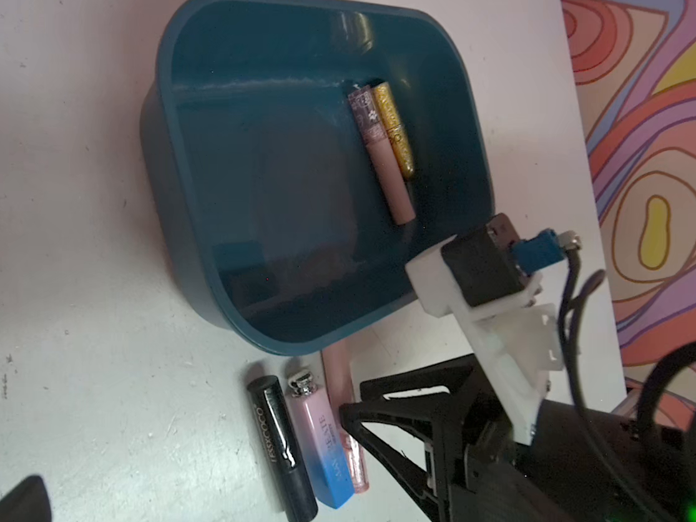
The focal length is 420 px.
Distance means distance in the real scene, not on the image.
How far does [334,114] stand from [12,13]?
0.691ft

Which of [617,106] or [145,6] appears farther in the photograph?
[617,106]

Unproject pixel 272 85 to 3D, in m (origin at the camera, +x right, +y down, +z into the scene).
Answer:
(-0.052, -0.110, 0.278)

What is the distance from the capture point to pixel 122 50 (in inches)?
8.14

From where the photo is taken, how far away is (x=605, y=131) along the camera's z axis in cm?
71.1

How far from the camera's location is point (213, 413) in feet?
0.740

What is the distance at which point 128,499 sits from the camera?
188mm

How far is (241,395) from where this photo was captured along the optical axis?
0.788ft

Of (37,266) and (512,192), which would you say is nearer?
(37,266)

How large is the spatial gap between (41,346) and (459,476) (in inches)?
8.25

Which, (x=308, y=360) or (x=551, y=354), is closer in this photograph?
(x=551, y=354)

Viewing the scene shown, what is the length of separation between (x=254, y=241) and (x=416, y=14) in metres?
0.170

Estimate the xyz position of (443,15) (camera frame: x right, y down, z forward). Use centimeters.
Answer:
(8.9, -23.1, 45.6)

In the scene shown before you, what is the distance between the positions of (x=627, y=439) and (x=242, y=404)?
7.12 inches

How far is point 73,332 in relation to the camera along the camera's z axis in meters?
0.176

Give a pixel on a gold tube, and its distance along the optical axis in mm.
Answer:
[396,126], 346 mm

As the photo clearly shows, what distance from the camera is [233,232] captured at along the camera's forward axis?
245 mm

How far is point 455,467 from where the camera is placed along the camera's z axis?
223 millimetres
